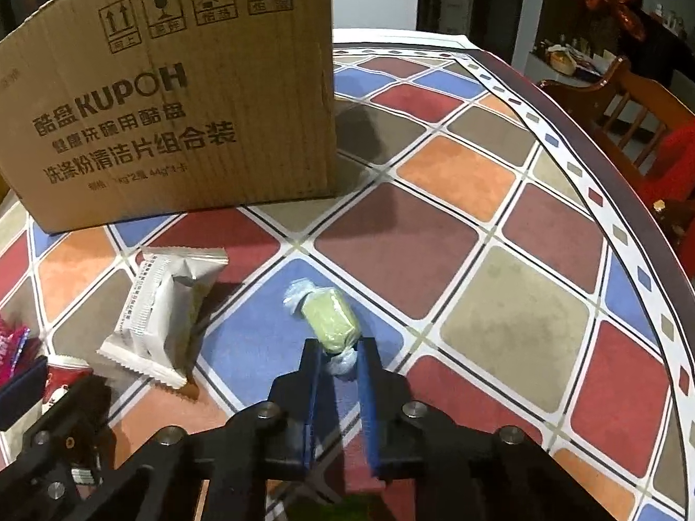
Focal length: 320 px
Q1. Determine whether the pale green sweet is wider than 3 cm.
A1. no

